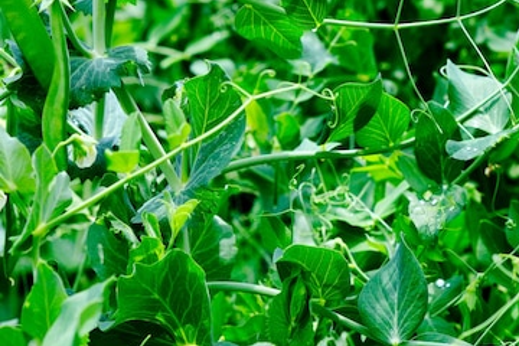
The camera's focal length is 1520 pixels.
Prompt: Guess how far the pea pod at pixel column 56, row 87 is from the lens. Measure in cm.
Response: 63.4 centimetres

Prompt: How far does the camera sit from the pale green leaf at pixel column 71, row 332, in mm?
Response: 531 millimetres

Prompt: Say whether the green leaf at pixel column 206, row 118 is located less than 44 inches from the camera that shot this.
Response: yes

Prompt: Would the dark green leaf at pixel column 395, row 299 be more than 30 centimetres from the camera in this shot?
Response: yes

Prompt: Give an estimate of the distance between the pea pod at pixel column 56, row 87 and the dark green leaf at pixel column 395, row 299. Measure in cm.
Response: 16.8 centimetres

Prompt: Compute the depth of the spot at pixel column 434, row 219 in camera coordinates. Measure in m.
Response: 0.705 metres

